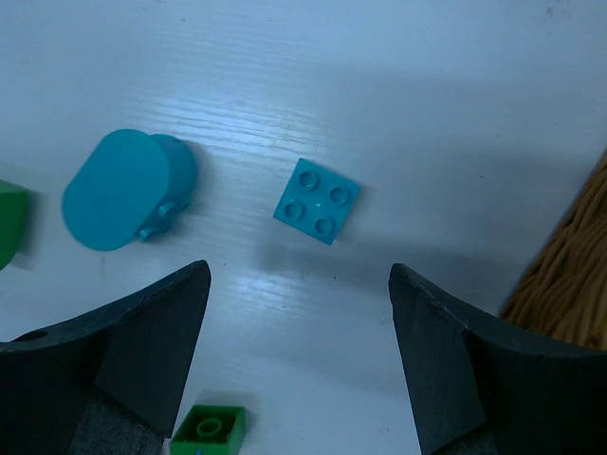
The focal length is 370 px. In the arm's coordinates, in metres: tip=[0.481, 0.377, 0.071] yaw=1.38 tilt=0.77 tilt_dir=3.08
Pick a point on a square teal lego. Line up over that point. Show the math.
Square teal lego: pixel (317, 201)
Going straight down, the gripper lands at: (313, 250)
Error right in the image ~ 0.004 m
Error up in the image ~ 0.026 m
Image right, in the arm's axes = (cos(yaw), sin(yaw)) = (cos(1.38), sin(1.38)) = (0.190, 0.982)
Image up, in the arm's axes = (-sin(yaw), cos(yaw)) = (-0.982, 0.190)
Move = error right * image right + error up * image up = 0.004 * (0.190, 0.982) + 0.026 * (-0.982, 0.190) = (-0.025, 0.009) m
Goal = tip + move = (0.481, 0.377) + (-0.025, 0.009) = (0.456, 0.386) m
Length of the move = sqrt((-0.025)**2 + 0.009**2) = 0.027 m
Already lined up (within 0.02 m)? 0.027 >= 0.02, so no
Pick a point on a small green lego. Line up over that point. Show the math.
Small green lego: pixel (211, 427)
Going straight down, the gripper lands at: (313, 250)
Error right in the image ~ -0.058 m
Error up in the image ~ -0.103 m
Image right, in the arm's axes = (cos(yaw), sin(yaw)) = (cos(1.38), sin(1.38)) = (0.190, 0.982)
Image up, in the arm's axes = (-sin(yaw), cos(yaw)) = (-0.982, 0.190)
Move = error right * image right + error up * image up = -0.058 * (0.190, 0.982) + (-0.103) * (-0.982, 0.190) = (0.090, -0.077) m
Goal = tip + move = (0.481, 0.377) + (0.090, -0.077) = (0.571, 0.300) m
Length of the move = sqrt(0.090**2 + (-0.077)**2) = 0.118 m
Already lined up (within 0.02 m)? 0.118 >= 0.02, so no
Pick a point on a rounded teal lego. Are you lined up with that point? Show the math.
Rounded teal lego: pixel (128, 190)
Going straight down, the gripper lands at: (313, 250)
Error right in the image ~ -0.079 m
Error up in the image ~ 0.032 m
Image right, in the arm's axes = (cos(yaw), sin(yaw)) = (cos(1.38), sin(1.38)) = (0.190, 0.982)
Image up, in the arm's axes = (-sin(yaw), cos(yaw)) = (-0.982, 0.190)
Move = error right * image right + error up * image up = -0.079 * (0.190, 0.982) + 0.032 * (-0.982, 0.190) = (-0.046, -0.071) m
Goal = tip + move = (0.481, 0.377) + (-0.046, -0.071) = (0.435, 0.306) m
Length of the move = sqrt((-0.046)**2 + (-0.071)**2) = 0.085 m
Lined up (within 0.02 m)? 0.085 >= 0.02, so no
